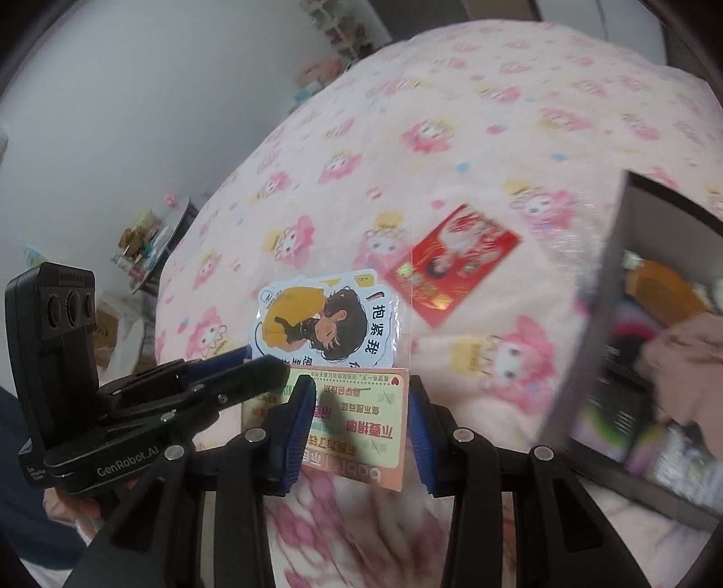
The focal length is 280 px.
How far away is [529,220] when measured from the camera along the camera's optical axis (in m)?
0.255

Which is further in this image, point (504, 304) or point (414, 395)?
point (504, 304)

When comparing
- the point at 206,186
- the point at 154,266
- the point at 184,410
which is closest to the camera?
the point at 184,410

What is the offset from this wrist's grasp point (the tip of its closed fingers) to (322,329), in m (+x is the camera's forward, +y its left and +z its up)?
(0.010, 0.019, 0.027)

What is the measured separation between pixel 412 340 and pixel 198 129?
1.969 m

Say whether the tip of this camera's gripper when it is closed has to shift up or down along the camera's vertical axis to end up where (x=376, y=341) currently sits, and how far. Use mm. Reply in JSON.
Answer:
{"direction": "up", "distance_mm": 23}

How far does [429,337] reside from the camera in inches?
10.29

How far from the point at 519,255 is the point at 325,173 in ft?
1.145

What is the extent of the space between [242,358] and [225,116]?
202.3 cm

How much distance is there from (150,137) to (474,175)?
191.8cm

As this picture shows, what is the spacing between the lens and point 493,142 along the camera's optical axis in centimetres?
31.8

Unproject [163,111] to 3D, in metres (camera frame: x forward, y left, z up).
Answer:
(1.107, 1.239, 1.265)

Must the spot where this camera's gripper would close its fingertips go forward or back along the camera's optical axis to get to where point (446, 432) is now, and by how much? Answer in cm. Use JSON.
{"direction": "back", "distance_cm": 5.1}

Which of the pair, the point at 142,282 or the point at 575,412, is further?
the point at 142,282

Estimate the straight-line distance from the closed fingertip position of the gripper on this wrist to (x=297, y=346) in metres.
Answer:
0.040

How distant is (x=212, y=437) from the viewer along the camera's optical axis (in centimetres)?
31.6

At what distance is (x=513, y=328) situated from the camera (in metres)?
0.223

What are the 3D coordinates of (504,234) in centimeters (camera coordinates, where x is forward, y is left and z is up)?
(26.3, -15.8, 8.0)

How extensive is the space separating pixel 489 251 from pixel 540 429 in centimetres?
18.1

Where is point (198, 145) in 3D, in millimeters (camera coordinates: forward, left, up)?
(1401, 1062, 1092)

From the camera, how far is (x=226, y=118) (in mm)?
1427

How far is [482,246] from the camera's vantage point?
0.270 metres

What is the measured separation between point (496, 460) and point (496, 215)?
287 millimetres

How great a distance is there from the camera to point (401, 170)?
14.50 inches

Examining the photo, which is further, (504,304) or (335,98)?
(335,98)

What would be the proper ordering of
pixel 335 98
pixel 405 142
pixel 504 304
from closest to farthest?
1. pixel 504 304
2. pixel 405 142
3. pixel 335 98

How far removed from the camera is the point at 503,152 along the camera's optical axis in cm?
30.2
